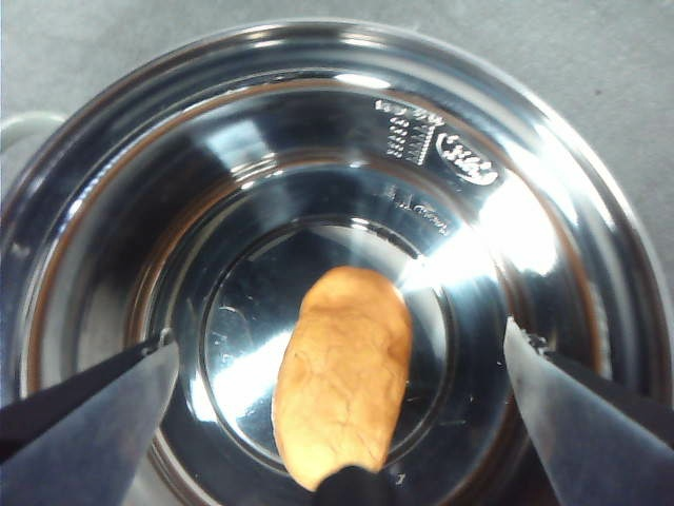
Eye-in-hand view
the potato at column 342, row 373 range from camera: 179 mm
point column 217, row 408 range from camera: 252 mm
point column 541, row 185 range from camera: 173 mm
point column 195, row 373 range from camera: 249 mm
